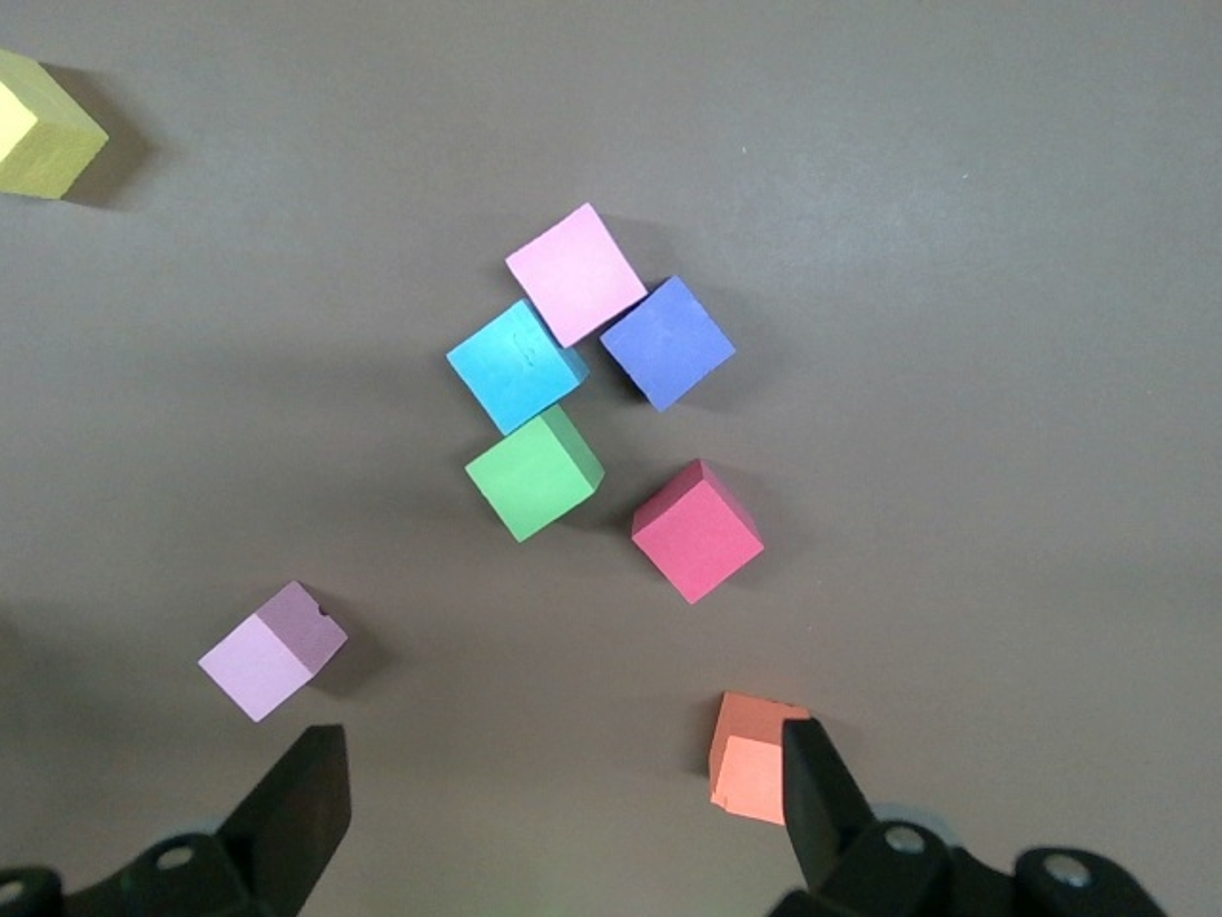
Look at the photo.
**Do you know how wide the blue block located at (x=510, y=363) is? In centimetres, please. Just the number.**
5.8

**10 cm: is the pink block located at (x=575, y=272) wider than that?**
Nope.

**Quick one: depth of the lilac-pink block located at (x=287, y=640)? In centimetres, please. Just the number.**
50.6

**So how far is the green block located at (x=541, y=469) from the blue block located at (x=510, y=363)? In centimetres, please. Just the number.**
6.7

